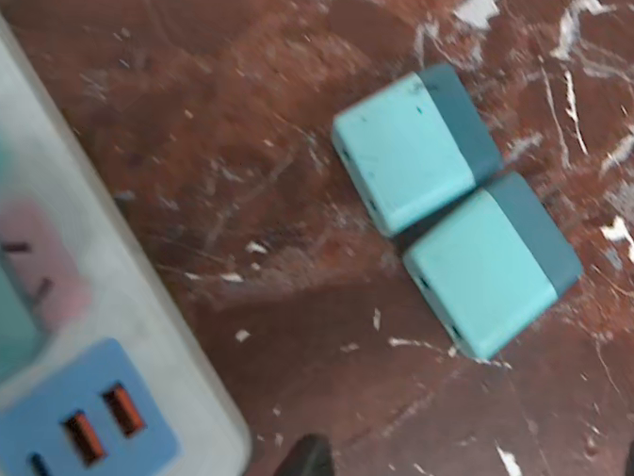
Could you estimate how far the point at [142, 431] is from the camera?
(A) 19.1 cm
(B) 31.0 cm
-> A
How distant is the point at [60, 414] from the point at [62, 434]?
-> 0.5 cm.
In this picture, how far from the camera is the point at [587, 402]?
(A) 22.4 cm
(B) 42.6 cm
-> A
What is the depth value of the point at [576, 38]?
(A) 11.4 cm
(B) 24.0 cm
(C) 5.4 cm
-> B
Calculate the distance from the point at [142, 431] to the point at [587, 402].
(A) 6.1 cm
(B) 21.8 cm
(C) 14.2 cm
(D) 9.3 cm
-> C
